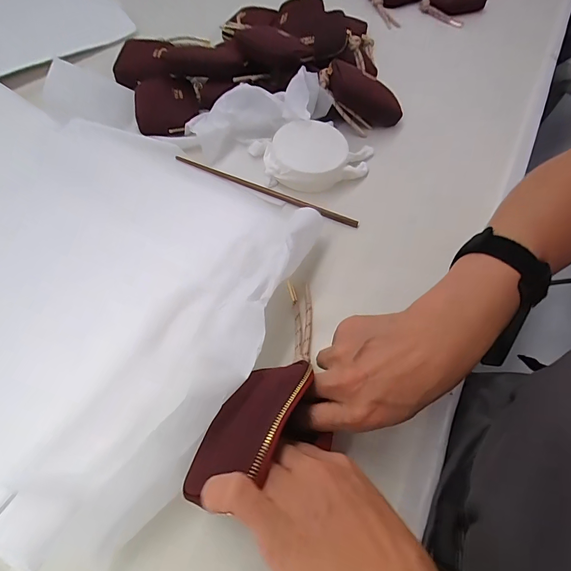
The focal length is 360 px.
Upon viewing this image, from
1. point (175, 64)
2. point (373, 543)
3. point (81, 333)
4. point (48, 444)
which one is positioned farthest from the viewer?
point (175, 64)

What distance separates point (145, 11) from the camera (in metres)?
0.87

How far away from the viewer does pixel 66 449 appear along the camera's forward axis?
0.902ft

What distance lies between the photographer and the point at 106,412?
29.0 cm

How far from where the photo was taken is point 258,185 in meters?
0.45

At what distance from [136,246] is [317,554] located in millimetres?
330

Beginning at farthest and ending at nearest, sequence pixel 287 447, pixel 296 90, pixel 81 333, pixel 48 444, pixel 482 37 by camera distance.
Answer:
pixel 482 37
pixel 296 90
pixel 81 333
pixel 48 444
pixel 287 447

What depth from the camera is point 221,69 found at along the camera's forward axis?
539 millimetres

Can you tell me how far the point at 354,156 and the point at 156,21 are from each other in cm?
75.0

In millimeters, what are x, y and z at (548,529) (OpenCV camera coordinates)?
(115, 106, 157)

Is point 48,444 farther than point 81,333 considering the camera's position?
No

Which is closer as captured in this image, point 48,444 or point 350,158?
point 48,444

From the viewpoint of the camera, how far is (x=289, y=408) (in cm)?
23.2

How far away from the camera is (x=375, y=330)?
0.26 metres

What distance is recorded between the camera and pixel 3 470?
27.0 centimetres

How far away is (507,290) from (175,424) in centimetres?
24.2

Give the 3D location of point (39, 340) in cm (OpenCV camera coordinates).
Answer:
(-22.7, 5.0, 33.2)

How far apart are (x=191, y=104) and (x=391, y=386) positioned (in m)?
0.47

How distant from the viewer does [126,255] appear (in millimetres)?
385

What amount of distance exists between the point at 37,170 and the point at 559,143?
59.92 inches

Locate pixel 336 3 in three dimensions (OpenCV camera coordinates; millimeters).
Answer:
(131, -722, 925)

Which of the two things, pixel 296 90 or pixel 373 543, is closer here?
pixel 373 543

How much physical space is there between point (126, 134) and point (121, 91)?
0.408 ft
